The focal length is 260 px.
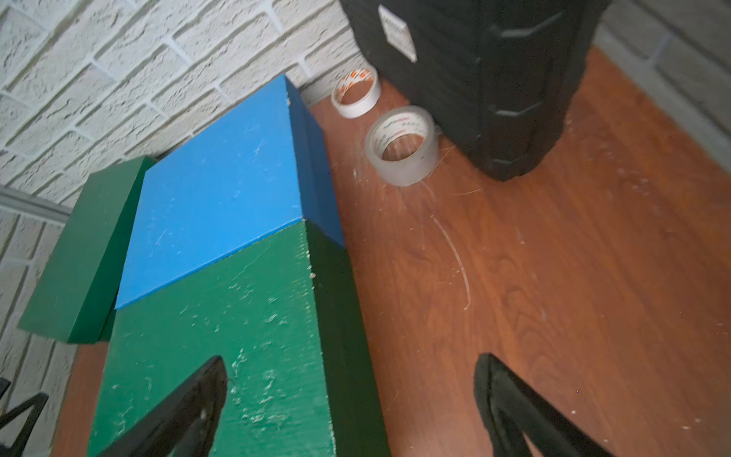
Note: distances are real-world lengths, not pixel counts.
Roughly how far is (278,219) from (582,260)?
0.324m

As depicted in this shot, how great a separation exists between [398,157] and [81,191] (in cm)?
85.1

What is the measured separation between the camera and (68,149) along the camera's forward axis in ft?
1.886

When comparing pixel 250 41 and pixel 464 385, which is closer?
pixel 464 385

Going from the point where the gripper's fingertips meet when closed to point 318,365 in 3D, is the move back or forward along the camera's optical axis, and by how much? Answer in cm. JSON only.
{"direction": "forward", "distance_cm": 12.2}

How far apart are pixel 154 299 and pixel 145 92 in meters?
0.398

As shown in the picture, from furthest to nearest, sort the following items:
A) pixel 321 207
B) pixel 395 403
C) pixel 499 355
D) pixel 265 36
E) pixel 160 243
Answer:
pixel 265 36 > pixel 160 243 > pixel 321 207 > pixel 395 403 > pixel 499 355

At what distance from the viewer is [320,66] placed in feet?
1.702

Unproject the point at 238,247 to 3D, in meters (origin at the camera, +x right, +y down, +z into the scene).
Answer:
(-0.139, 0.024, 0.306)

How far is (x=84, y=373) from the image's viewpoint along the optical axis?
1.800 feet

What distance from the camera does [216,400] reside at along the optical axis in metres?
0.087

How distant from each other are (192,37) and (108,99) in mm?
223

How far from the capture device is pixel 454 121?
29.2 cm

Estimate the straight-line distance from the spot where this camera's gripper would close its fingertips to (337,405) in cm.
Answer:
14.9

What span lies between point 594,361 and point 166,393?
0.428 m

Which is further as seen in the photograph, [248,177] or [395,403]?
[248,177]

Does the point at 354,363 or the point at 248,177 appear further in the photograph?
the point at 248,177

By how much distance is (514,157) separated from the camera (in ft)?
0.855

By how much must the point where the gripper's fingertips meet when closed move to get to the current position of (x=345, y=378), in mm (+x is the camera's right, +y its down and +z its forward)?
(-9, 83, 145)

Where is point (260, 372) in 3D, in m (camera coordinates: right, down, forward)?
(-0.088, 0.127, 0.239)

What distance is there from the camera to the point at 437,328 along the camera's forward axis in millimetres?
295

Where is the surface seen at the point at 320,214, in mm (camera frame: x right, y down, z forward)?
(-44, -13, 323)

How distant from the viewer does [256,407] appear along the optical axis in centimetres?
22.9

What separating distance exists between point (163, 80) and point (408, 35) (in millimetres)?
485

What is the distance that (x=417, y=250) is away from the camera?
0.334 metres

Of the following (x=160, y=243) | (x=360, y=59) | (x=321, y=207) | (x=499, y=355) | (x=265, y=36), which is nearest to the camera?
(x=499, y=355)

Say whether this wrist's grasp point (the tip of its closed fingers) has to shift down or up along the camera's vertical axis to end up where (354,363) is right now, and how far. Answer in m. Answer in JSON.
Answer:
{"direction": "down", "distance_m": 0.084}
